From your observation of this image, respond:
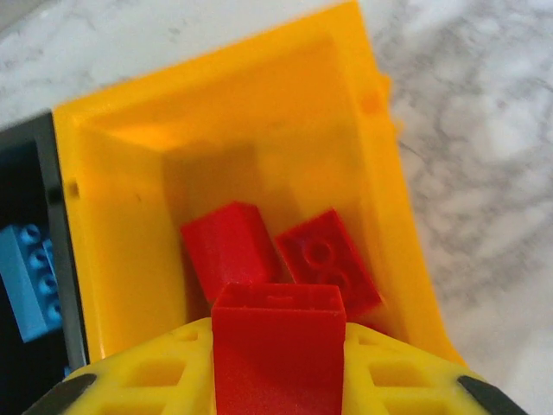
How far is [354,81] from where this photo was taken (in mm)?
103

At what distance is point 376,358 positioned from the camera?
7.1 cm

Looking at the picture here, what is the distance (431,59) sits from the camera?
0.170 m

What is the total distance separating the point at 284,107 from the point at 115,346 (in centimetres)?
11.6

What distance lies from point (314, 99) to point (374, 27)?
0.226 ft

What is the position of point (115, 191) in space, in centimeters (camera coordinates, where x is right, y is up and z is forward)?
(-6.7, 0.8, 14.1)

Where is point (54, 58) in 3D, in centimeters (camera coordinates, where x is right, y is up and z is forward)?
(-15.5, 10.6, 23.5)

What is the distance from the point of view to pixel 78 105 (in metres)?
0.128

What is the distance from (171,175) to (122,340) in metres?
0.087

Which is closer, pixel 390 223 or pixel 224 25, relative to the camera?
pixel 390 223

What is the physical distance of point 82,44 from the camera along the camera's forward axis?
0.750ft

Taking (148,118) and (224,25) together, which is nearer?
(148,118)

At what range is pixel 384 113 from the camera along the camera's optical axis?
0.329 ft

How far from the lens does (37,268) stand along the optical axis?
194mm

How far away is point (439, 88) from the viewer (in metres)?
0.168

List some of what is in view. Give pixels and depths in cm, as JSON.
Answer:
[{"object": "red brick", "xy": [276, 337], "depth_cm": 7.7}]

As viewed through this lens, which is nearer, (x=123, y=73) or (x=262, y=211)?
(x=262, y=211)

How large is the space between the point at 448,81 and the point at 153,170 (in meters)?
0.153
